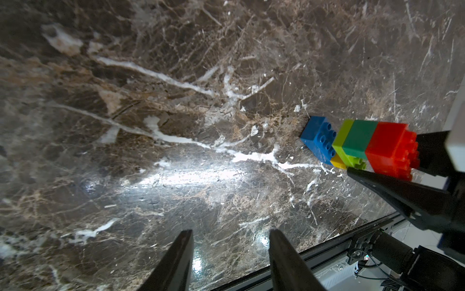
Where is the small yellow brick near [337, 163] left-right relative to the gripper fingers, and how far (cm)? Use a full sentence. The lateral shift required before the jaws line up with the small yellow brick near [337, 163] is 13.0cm to the right.
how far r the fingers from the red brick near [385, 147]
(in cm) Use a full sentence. The red brick near [385, 147] lies roughly 14.7cm from the fingertips.
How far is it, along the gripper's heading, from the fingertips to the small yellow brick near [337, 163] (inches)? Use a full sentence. The forward offset of the small yellow brick near [337, 163] from the gripper's fingertips along the gripper's pointing direction is 4.1in.
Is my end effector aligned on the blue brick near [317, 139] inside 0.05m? No.
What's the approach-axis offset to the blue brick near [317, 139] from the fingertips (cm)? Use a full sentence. For the fingertips to be even with the blue brick near [317, 139], the arm must advance 11.5cm.
